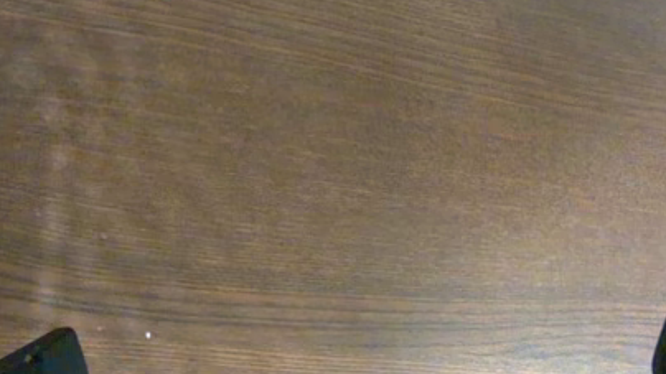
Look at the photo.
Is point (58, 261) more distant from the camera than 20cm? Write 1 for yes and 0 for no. 1
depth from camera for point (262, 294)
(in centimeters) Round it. 33cm
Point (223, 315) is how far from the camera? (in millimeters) 322mm
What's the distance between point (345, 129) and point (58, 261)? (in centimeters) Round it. 18cm
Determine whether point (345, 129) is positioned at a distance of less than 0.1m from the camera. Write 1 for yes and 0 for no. 0
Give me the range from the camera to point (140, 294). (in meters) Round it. 0.31m
